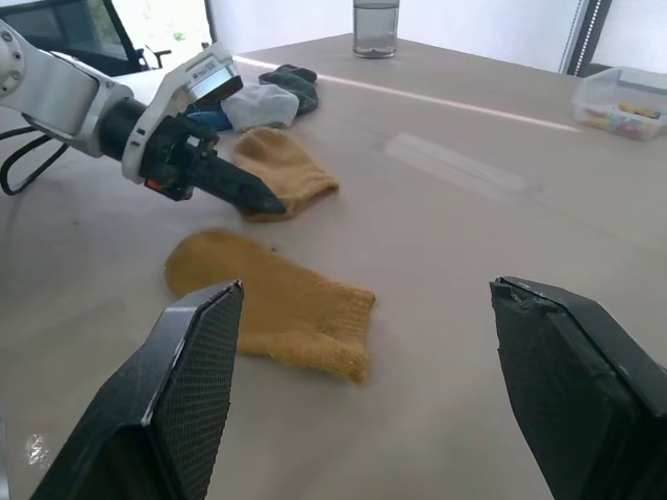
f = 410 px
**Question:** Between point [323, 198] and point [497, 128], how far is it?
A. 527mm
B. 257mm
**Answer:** B

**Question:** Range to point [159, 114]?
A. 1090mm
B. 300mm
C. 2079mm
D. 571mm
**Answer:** B

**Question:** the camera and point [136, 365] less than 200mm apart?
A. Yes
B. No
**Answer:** A

